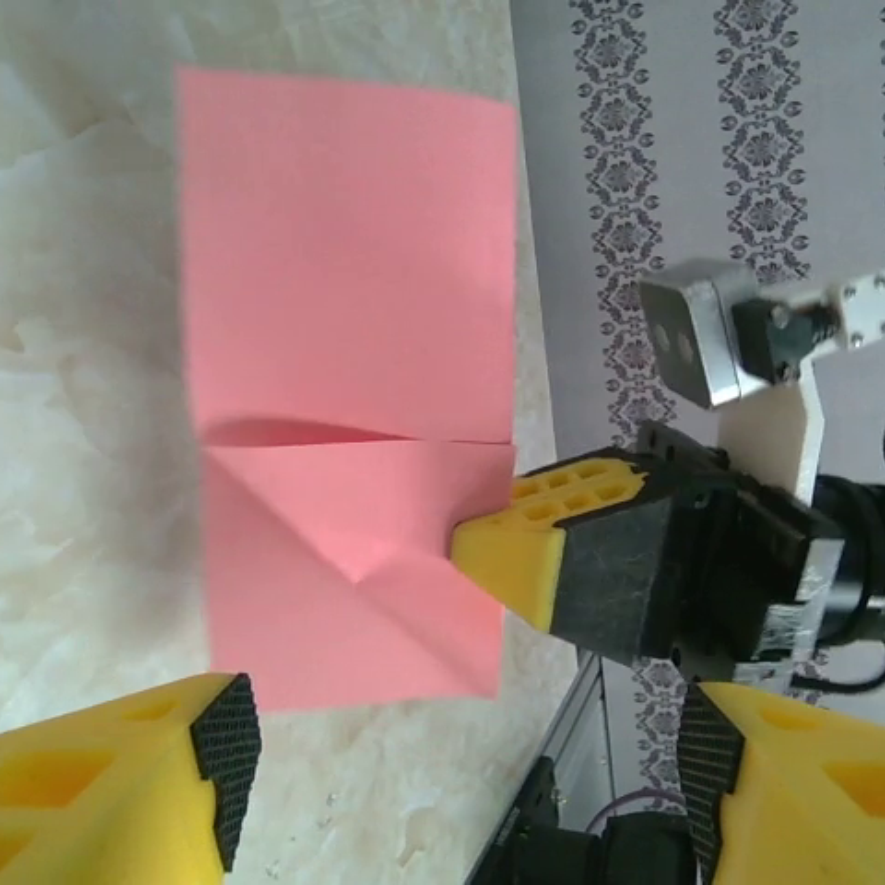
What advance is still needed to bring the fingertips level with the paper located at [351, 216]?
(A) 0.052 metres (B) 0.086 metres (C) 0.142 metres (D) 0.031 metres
C
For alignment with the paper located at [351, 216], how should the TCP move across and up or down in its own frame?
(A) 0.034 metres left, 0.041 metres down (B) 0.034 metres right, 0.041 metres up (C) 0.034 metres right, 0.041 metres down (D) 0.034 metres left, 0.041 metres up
D
